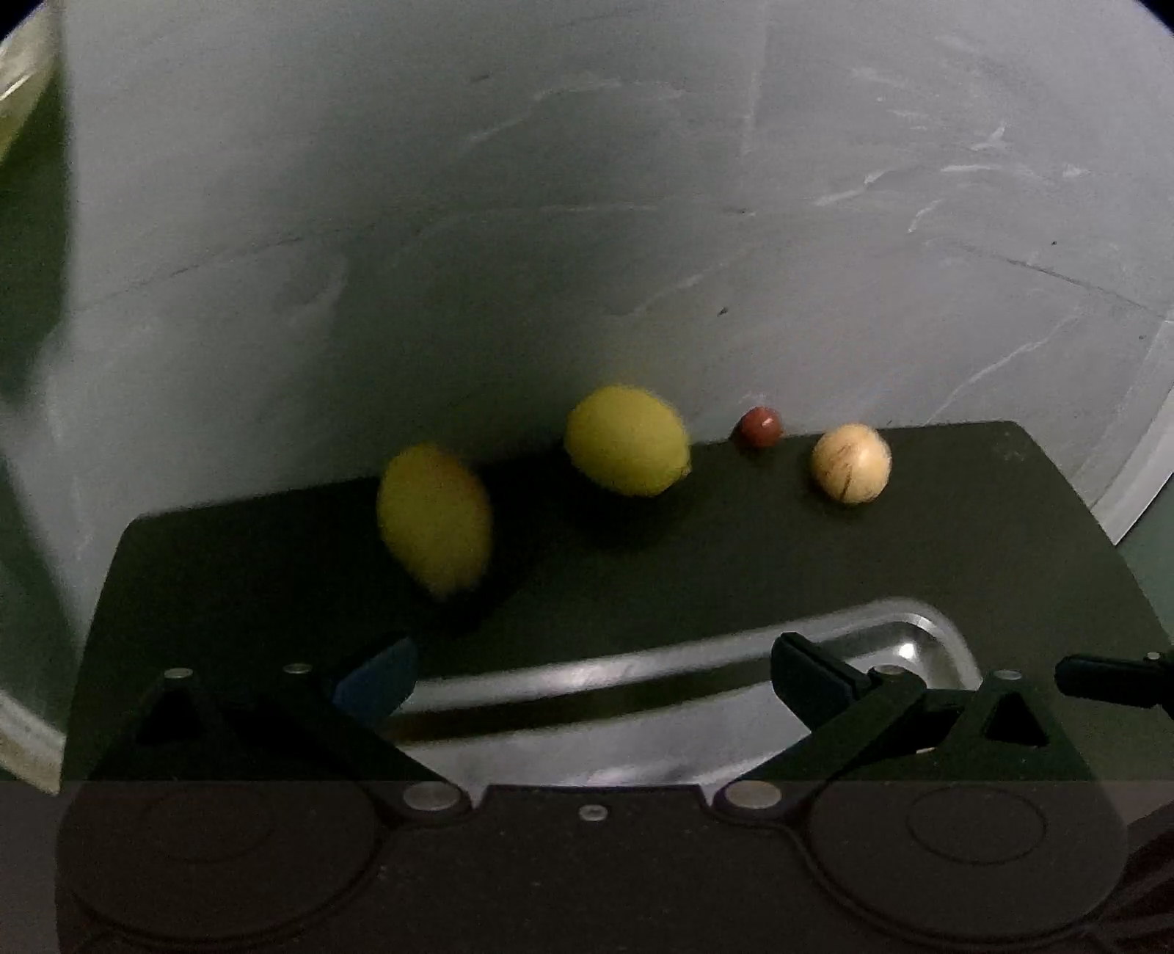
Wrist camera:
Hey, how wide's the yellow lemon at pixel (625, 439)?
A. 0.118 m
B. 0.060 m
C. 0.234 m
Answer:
B.
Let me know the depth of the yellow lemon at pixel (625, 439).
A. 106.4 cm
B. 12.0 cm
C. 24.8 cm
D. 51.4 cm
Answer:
C.
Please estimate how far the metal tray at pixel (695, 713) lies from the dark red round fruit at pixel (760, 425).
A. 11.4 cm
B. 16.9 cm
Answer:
B.
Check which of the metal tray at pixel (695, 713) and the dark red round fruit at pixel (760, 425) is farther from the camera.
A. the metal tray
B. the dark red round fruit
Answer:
B.
